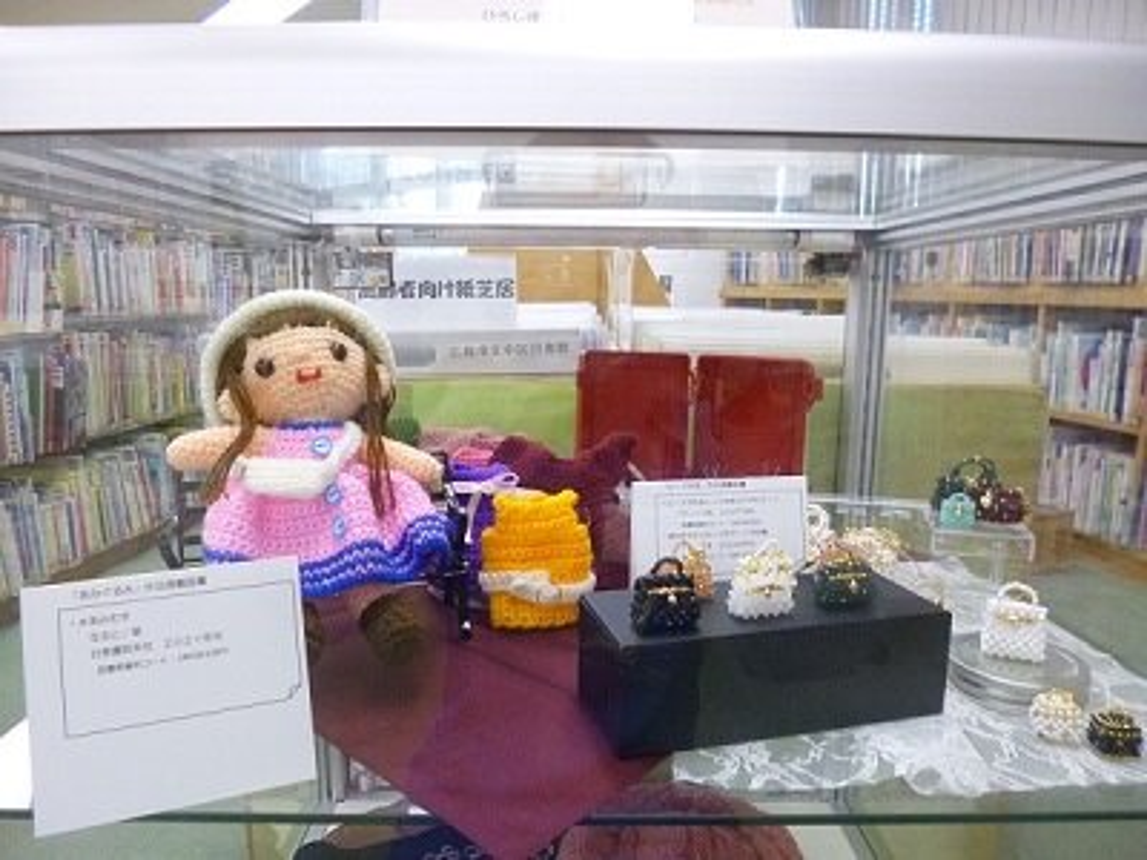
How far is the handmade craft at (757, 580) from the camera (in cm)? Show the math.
Opposite edges: (767, 541), (767, 618)
Physical size: about 4.7 cm
Apparent size = 618 - 541 = 77 px
Focal length: about 790 px
Depth = focal length * physical size / apparent size = 790 * 4.7 / 77 = 48.2 cm
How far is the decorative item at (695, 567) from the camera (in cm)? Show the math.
Opposite edges: (686, 541), (711, 598)
Physical size: about 3.9 cm
Apparent size = sqrt((711 - 686)^2 + (598 - 541)^2) = 62 px
Depth = focal length * physical size / apparent size = 790 * 3.9 / 62 = 49.7 cm
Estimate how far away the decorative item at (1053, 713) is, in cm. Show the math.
Opposite edges: (1028, 716), (1085, 716)
Physical size: about 3.4 cm
Apparent size = 1085 - 1028 = 57 px
Depth = focal length * physical size / apparent size = 790 * 3.4 / 57 = 47.1 cm
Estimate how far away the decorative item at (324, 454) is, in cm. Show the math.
Opposite edges: (247, 300), (399, 663)
Physical size: about 28.7 cm
Apparent size = sqrt((399 - 247)^2 + (663 - 300)^2) = 394 px
Depth = focal length * physical size / apparent size = 790 * 28.7 / 394 = 57.5 cm
